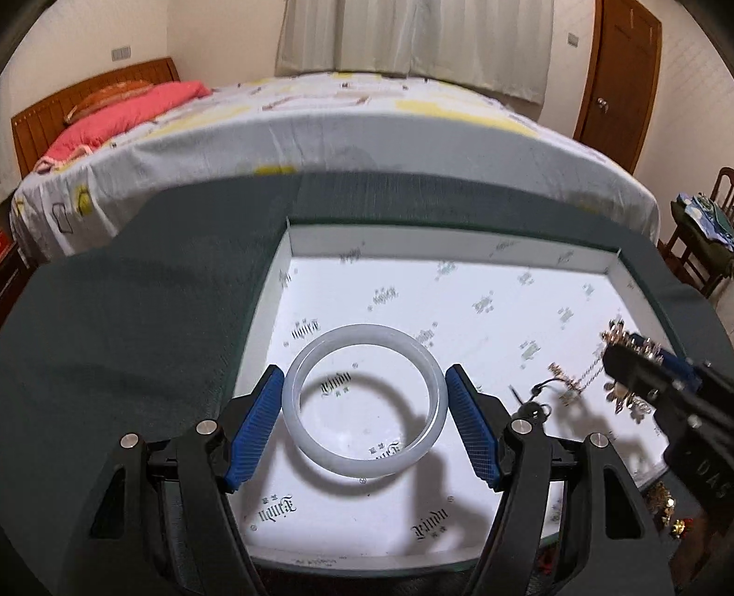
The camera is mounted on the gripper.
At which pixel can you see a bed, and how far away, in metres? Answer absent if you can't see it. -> (x=319, y=128), 0.384 meters
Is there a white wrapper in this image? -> No.
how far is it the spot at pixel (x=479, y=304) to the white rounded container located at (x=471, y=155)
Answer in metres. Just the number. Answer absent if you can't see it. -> absent
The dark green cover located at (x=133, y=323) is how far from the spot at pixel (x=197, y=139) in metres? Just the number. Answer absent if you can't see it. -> 0.390
